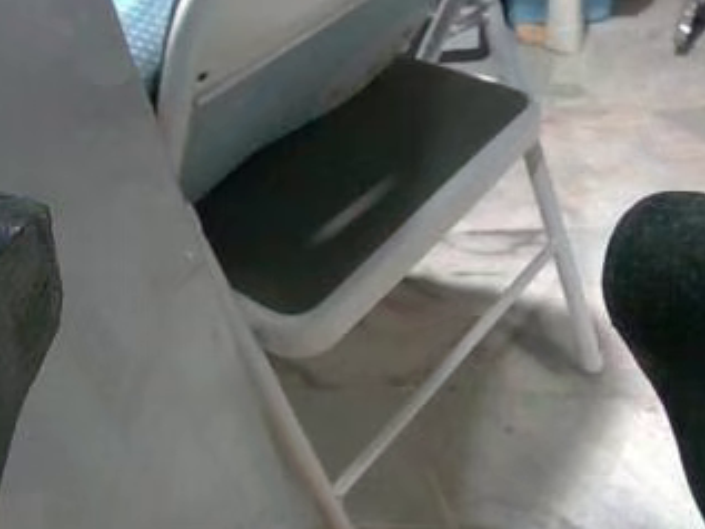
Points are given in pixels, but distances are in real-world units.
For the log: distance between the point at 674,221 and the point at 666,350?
1.3 cm.
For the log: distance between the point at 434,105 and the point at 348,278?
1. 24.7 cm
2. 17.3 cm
1
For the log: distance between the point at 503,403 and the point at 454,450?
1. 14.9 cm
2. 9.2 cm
2
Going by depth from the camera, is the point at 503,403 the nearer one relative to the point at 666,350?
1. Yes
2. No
2
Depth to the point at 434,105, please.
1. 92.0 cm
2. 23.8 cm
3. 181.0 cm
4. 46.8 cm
1
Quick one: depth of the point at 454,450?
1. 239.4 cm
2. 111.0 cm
2
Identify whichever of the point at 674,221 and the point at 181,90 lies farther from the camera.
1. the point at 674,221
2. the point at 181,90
2
